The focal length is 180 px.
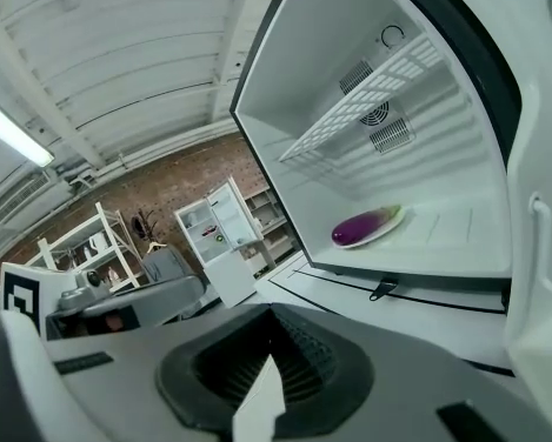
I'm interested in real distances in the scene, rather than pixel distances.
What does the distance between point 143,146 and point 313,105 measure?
3.029 metres

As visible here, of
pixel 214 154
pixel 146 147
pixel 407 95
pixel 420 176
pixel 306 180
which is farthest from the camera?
pixel 214 154

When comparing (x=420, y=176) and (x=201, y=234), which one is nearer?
(x=420, y=176)

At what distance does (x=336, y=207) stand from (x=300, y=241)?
13.8cm

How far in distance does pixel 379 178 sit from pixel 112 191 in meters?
3.433

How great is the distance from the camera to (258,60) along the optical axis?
9.95 inches

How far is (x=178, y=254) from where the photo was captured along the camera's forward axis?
2201mm

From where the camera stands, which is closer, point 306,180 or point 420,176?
point 420,176

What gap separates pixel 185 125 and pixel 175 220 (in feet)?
5.286

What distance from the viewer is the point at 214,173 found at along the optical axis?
2943 mm

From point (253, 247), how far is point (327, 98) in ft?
8.683

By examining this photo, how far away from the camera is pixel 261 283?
595 mm

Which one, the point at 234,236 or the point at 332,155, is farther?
the point at 234,236

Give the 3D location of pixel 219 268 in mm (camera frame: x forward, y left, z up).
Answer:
(2204, 730, -618)

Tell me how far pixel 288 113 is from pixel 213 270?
2.138 metres

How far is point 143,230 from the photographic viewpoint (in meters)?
2.091

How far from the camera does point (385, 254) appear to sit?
0.280m

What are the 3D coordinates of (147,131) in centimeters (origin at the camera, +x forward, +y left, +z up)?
(218.9, 194.5, 137.2)

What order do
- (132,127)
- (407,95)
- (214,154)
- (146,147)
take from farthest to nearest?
(214,154) > (146,147) > (132,127) > (407,95)

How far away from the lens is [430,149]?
27.9cm

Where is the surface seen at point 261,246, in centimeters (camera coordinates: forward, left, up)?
(276.1, 22.1, -39.7)

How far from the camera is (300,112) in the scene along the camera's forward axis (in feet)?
1.466

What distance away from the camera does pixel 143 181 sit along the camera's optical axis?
2.459 metres
